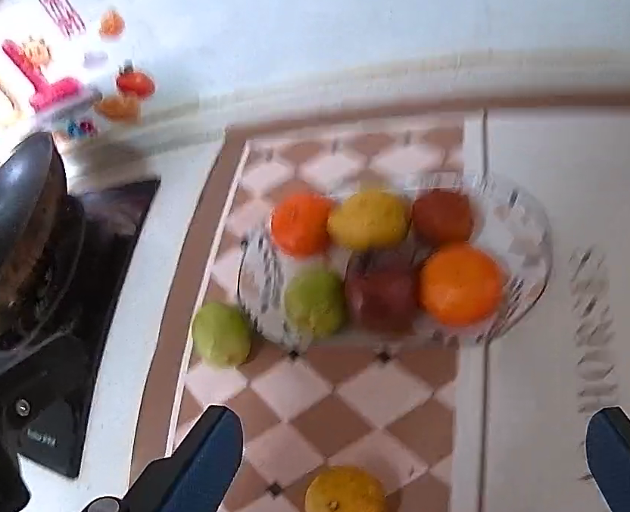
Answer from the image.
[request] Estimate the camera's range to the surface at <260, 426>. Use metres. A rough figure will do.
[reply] 0.40 m.
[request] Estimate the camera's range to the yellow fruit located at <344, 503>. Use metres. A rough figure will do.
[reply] 0.28 m.
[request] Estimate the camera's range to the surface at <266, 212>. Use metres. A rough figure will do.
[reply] 0.52 m.
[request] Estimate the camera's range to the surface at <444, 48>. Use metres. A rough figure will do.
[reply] 0.46 m.
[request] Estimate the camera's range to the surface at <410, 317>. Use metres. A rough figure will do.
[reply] 0.35 m.
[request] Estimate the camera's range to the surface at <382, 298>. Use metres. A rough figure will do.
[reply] 0.34 m.
